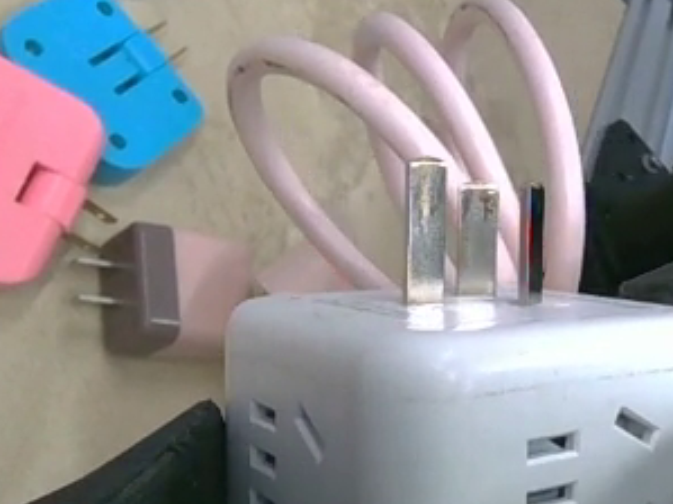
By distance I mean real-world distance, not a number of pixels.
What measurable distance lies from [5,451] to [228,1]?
21.5 centimetres

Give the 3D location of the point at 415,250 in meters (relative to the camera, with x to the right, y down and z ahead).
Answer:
(0.011, 0.000, 0.136)

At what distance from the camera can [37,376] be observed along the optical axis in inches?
12.82

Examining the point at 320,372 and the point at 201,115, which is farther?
the point at 201,115

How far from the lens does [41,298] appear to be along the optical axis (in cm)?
33.6

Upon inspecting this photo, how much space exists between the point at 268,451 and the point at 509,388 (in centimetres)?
3.6

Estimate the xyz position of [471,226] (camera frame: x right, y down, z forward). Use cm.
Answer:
(2.0, -0.4, 13.7)

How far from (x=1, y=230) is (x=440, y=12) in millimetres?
300

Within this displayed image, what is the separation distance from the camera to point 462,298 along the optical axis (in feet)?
0.457

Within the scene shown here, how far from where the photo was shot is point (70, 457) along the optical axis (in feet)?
1.060

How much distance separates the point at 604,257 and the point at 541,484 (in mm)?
422

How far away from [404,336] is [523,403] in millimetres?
16

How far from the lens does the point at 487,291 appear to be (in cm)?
13.9

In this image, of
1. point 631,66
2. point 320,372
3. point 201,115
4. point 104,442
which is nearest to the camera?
point 320,372

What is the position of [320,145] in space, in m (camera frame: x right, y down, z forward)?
(-0.005, -0.048, 0.441)

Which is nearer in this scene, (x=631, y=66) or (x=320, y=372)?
(x=320, y=372)

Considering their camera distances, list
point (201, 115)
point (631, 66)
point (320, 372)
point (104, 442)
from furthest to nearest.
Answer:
1. point (631, 66)
2. point (201, 115)
3. point (104, 442)
4. point (320, 372)

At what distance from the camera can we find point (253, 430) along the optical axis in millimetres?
134

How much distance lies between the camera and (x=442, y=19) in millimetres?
538

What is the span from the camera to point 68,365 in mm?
333

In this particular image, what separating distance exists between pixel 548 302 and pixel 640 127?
53.2cm

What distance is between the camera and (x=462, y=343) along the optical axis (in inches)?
4.41

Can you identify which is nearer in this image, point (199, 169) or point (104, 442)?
point (104, 442)
